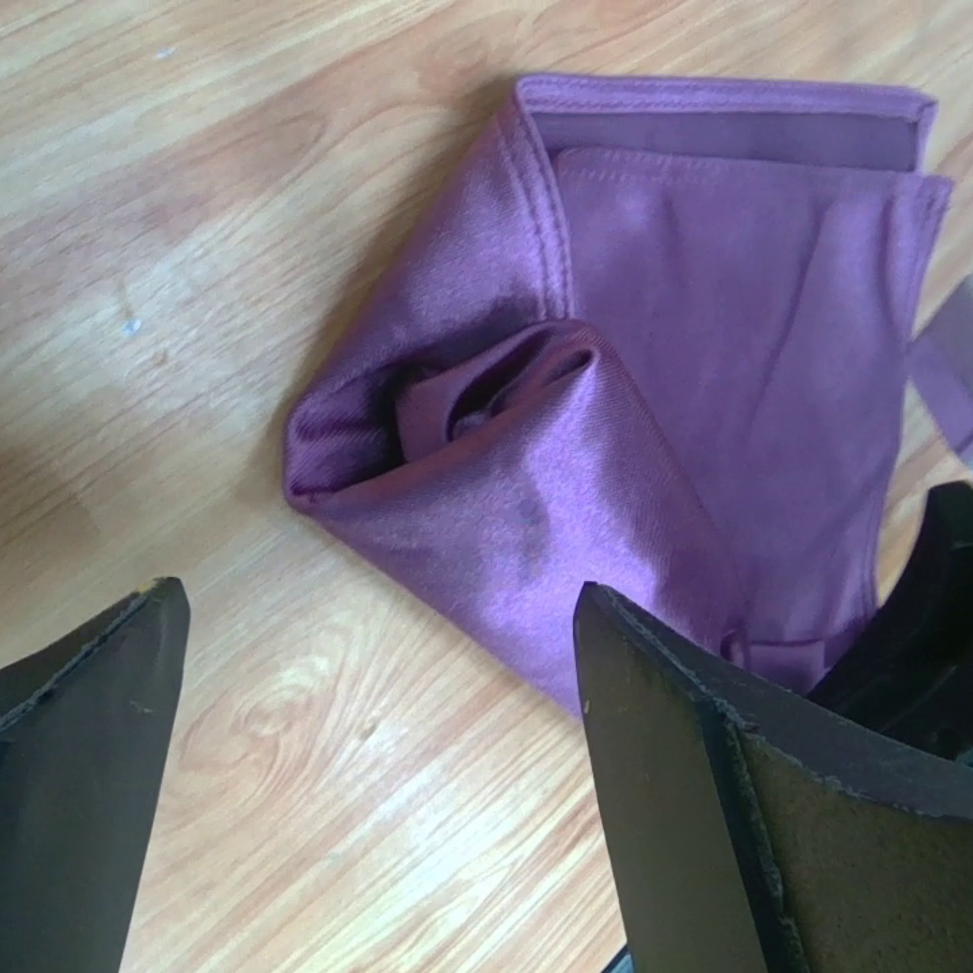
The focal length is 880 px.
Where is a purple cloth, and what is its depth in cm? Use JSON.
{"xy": [596, 410], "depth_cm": 18.3}
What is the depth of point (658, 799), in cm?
10.4
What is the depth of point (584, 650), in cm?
14.2
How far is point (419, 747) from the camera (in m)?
0.213
